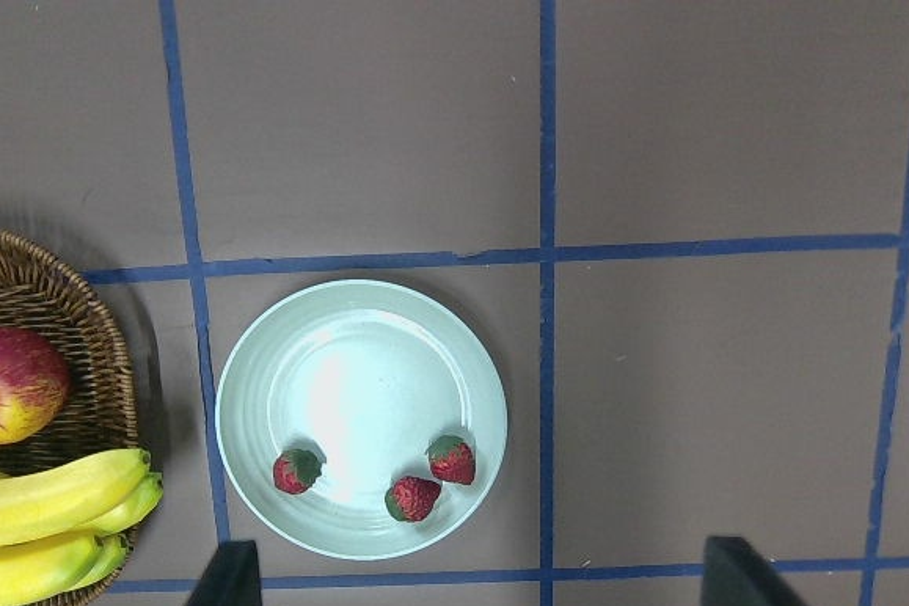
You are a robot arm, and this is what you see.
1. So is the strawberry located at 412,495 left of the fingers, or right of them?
left
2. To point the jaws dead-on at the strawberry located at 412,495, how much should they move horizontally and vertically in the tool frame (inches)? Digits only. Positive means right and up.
[-1.1, -4.5]
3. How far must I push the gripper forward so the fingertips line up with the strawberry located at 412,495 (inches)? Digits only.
12.9
